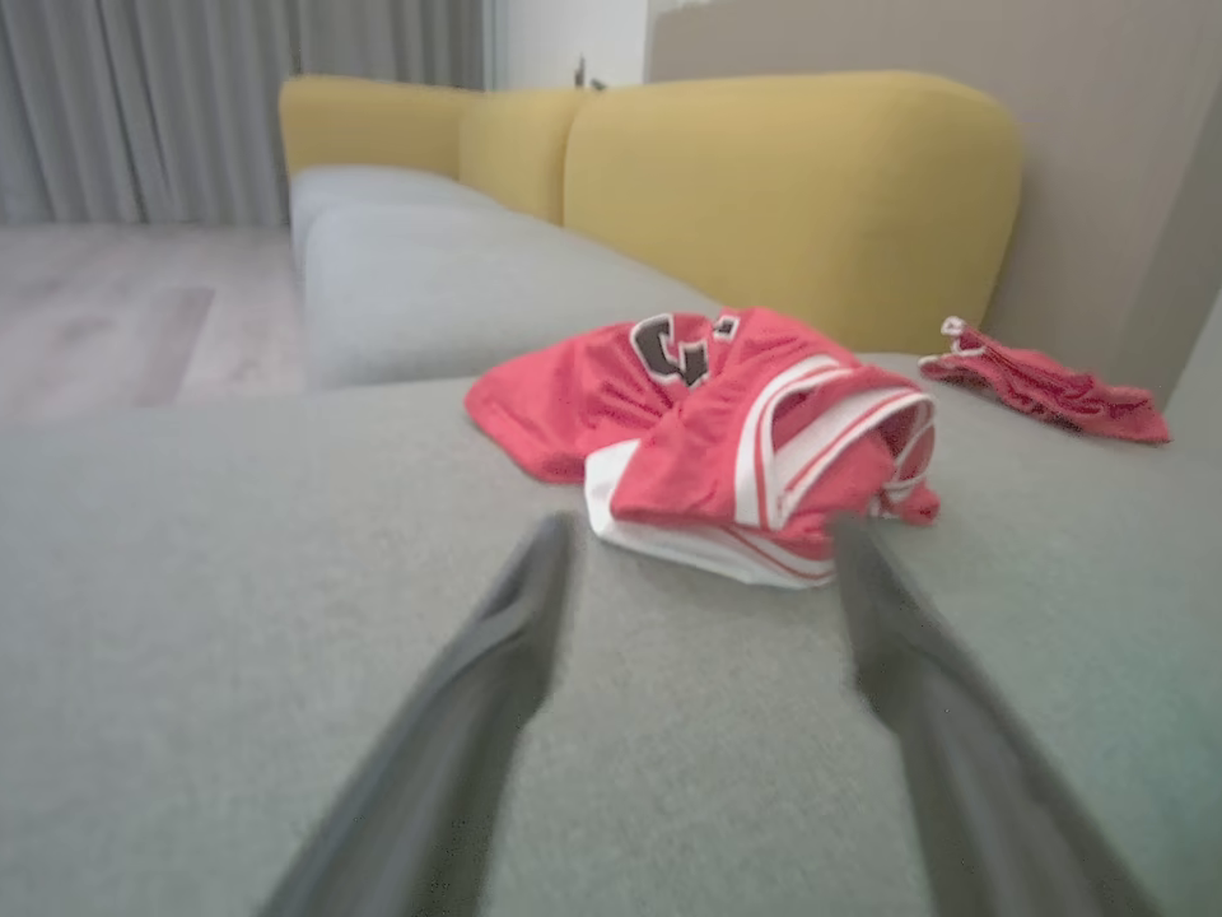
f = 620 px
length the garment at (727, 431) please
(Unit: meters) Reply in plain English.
Best guess, 0.268 m.
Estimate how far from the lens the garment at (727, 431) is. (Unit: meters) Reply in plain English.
Close to 0.262 m.
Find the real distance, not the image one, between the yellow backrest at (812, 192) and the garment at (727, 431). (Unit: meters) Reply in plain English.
approx 0.712 m
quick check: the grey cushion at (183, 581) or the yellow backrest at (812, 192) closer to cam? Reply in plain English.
the grey cushion
